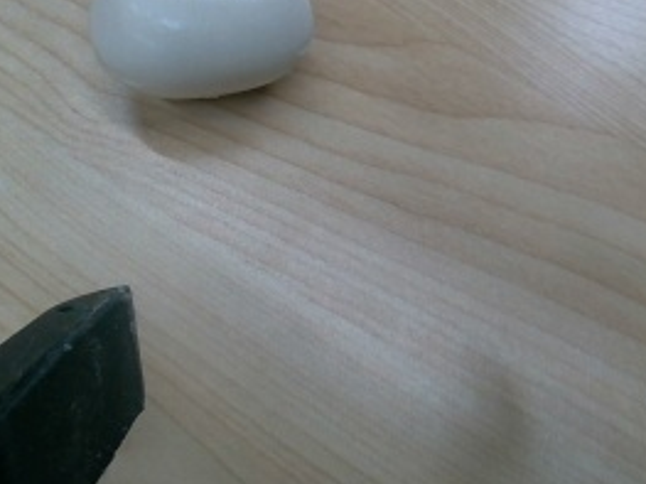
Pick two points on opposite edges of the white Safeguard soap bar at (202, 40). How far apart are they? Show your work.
Physical size ≈ 4.8 cm
Edges: (94, 40), (308, 40)
Size in the image = 308 - 94 = 214 px
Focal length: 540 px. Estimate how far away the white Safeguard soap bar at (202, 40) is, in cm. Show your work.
Depth = focal length * physical size / size in the image = 540 * 4.8 / 214 = 12.1 cm
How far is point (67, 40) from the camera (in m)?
0.14
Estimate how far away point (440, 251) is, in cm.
13.2
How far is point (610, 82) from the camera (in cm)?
15.4
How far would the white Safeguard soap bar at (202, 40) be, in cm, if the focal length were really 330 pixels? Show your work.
Depth = focal length * physical size / size in the image = 330 * 4.8 / 214 = 7.4 cm
